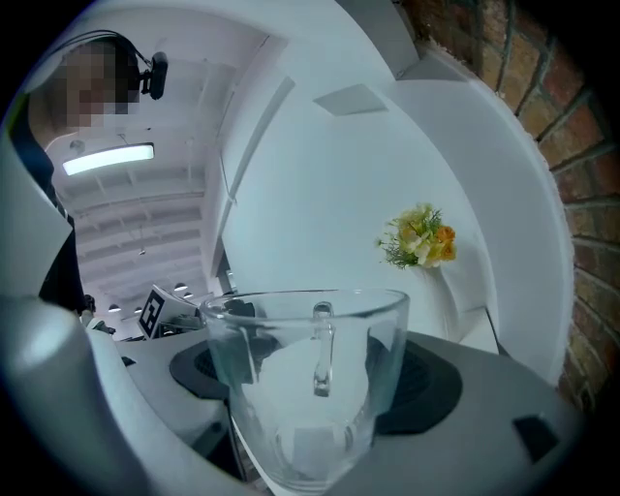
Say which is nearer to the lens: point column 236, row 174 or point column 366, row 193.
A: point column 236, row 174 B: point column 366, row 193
B
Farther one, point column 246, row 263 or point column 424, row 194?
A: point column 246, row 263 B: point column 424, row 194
A
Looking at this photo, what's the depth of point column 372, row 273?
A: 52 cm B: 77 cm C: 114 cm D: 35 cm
A
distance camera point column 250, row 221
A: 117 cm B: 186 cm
A
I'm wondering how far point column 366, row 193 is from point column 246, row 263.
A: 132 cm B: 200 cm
A
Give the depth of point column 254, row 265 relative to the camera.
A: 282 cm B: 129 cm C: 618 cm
B
